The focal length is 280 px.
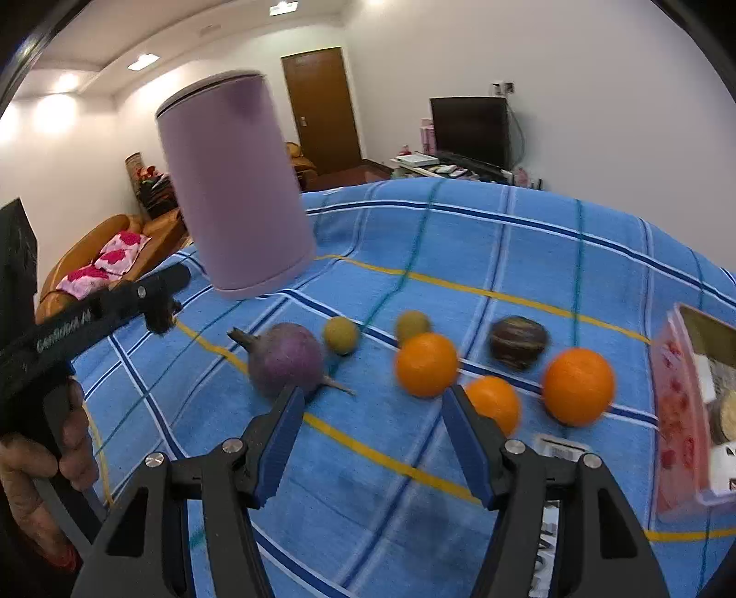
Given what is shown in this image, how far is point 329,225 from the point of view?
1.114 ft

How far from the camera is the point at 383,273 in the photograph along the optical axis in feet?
0.871

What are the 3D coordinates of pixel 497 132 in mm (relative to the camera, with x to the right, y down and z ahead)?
(705, -1033, 1220)

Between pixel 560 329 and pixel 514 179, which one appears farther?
pixel 514 179

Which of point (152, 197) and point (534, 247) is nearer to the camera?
point (534, 247)

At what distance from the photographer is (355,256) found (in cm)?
29.4

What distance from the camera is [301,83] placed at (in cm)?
293.3

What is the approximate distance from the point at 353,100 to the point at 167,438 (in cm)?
457.4

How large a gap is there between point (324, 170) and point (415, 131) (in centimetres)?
201.3

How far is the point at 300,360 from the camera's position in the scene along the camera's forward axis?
15.4cm

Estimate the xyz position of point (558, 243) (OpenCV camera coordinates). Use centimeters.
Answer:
(16.9, -6.7, 20.8)

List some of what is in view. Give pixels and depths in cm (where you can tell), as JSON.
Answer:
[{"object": "large orange", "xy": [578, 385], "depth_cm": 11.7}, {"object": "dark striped round fruit", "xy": [519, 343], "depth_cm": 15.2}, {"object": "small yellow-green fruit", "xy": [341, 335], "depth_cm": 19.0}, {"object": "purple round root", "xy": [285, 359], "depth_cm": 15.1}, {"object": "pink-sided open box", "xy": [681, 414]}, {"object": "blue plaid cloth", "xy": [506, 258], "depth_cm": 22.8}]

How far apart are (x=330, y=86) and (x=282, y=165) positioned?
4.312 metres

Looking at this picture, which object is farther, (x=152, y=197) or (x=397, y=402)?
(x=152, y=197)

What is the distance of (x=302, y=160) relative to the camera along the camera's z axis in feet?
9.740

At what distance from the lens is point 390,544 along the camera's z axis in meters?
0.101

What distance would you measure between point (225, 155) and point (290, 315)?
15.4 centimetres

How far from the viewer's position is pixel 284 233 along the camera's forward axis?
10.44 inches
